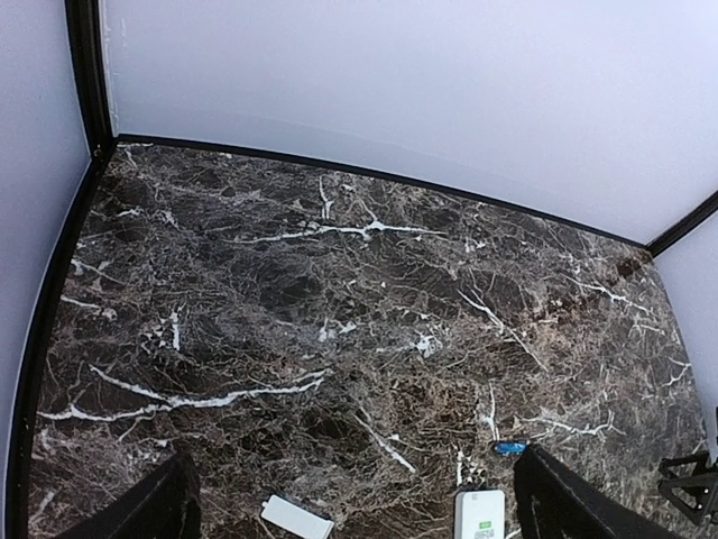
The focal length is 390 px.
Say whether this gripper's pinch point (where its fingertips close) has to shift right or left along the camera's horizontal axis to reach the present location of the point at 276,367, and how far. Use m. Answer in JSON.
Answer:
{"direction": "left", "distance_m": 0.073}

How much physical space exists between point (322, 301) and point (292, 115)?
24.4cm

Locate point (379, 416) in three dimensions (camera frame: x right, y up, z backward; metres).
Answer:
(0.030, -0.144, -0.365)

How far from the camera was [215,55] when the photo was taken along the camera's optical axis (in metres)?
0.382

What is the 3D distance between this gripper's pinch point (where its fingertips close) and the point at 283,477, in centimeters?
25.8

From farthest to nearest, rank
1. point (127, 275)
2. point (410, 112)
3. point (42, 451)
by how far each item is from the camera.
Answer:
1. point (410, 112)
2. point (127, 275)
3. point (42, 451)

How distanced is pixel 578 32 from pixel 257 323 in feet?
1.673

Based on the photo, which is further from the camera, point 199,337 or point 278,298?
point 278,298

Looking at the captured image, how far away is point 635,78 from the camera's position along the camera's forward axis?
396mm

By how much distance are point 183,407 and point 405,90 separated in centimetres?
43.2

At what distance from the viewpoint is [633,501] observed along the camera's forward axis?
39.3cm

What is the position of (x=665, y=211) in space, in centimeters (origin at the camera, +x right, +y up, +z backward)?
(73.2, 13.7, -67.5)

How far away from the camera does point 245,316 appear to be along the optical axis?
1.227ft

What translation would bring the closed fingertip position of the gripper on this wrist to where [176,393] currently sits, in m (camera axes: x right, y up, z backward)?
(-0.160, -0.057, -0.222)

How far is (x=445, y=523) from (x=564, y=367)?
28.1cm

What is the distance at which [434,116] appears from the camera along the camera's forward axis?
477 millimetres

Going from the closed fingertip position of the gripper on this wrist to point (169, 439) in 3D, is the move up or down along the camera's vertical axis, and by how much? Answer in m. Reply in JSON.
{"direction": "down", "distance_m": 0.094}

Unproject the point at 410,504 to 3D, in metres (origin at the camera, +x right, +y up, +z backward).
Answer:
(0.059, -0.228, -0.325)

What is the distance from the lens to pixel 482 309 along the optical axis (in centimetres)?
47.6

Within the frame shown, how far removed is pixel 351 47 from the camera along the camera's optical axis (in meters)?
0.389

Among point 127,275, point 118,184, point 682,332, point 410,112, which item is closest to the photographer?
point 127,275

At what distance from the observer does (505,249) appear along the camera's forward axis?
1.797ft

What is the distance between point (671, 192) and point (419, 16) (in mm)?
679

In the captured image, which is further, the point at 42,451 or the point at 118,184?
the point at 118,184

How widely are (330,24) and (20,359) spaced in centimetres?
47.8

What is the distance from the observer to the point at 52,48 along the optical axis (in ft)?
0.888

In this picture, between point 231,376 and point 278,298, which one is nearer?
point 231,376
